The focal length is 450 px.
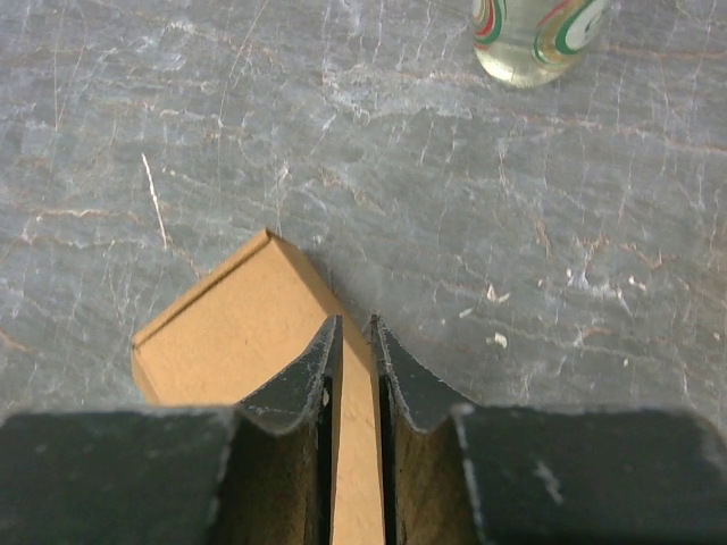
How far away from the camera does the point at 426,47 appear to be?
0.270 metres

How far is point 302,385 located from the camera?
0.089 metres

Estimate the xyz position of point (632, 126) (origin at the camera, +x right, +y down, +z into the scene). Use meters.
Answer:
(0.149, -0.081, 0.243)

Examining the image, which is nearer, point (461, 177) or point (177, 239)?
point (461, 177)

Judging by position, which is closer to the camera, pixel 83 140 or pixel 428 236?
pixel 428 236

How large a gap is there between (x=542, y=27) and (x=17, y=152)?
0.348 metres

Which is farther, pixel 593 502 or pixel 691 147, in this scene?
pixel 691 147

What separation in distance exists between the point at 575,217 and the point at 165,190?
0.250m

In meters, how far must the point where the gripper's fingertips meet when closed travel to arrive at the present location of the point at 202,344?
0.099

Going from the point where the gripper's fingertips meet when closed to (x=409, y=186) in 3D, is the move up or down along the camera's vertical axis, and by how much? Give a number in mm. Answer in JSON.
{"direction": "up", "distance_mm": 69}

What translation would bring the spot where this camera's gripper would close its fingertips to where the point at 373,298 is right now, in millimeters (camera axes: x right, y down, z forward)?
(9, -4, 105)

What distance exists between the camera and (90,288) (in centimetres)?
28.8

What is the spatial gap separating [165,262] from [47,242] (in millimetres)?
92

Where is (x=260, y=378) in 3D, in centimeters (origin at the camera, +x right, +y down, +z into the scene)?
(-4.7, 4.9, 20.6)

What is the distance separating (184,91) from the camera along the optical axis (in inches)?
11.67

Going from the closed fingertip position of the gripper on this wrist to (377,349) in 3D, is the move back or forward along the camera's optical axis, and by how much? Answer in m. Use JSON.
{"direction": "back", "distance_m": 0.035}

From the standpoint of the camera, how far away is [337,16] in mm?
284

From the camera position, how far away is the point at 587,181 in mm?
243

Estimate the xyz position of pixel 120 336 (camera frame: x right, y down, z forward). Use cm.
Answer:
(-15.2, 4.0, 27.9)

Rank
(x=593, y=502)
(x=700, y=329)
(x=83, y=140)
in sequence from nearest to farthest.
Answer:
(x=593, y=502) < (x=700, y=329) < (x=83, y=140)

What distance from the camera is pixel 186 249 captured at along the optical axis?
0.279m

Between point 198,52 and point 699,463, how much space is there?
13.43 inches

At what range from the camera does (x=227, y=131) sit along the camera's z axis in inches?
11.27

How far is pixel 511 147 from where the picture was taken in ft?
0.829

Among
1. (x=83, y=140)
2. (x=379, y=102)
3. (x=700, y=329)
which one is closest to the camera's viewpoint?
(x=700, y=329)

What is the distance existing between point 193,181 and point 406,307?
15.9cm

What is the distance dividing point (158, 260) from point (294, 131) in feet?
0.391
